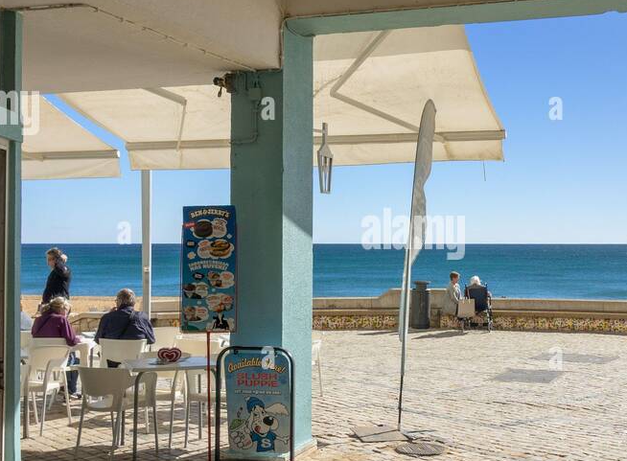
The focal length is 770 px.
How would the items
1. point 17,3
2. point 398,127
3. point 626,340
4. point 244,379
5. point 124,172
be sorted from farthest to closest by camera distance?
point 626,340 > point 124,172 > point 398,127 > point 244,379 > point 17,3

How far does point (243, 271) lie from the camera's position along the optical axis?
21.8ft

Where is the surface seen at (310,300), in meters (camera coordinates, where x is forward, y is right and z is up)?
(6.98, -0.02, -0.64)

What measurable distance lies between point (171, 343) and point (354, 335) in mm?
7809

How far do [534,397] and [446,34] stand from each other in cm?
436

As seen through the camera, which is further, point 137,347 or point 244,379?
point 137,347

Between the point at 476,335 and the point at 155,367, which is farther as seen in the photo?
the point at 476,335

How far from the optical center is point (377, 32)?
7805mm

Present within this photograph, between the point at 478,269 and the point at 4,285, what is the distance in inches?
2685

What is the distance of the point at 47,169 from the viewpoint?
11125mm

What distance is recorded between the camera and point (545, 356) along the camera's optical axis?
1245 centimetres

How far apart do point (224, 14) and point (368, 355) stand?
8107 mm

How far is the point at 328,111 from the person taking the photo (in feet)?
29.8

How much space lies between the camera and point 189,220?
6.51 m

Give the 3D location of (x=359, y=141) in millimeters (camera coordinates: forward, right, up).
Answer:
(9760, 589, 1111)

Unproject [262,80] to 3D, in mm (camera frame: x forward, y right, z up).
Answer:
(6667, -411, 1247)

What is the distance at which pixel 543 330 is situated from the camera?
16.4m

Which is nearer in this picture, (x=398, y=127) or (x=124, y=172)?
(x=398, y=127)

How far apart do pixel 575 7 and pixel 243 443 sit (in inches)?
171

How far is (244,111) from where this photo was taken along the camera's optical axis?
670 centimetres

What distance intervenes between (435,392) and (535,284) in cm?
5574

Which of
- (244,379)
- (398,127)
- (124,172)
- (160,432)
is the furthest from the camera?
(124,172)

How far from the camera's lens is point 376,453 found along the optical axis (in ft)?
21.9
